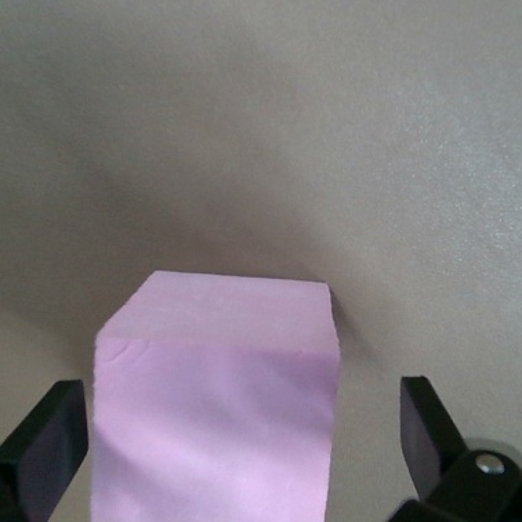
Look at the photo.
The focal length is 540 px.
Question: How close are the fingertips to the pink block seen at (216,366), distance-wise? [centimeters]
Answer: approx 3.9cm

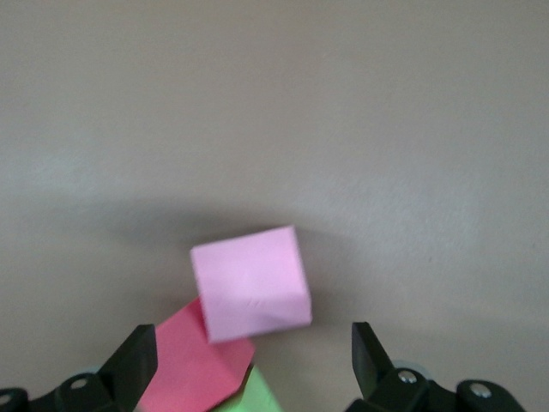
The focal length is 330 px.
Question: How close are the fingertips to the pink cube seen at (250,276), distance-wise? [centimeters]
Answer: approx 4.6cm

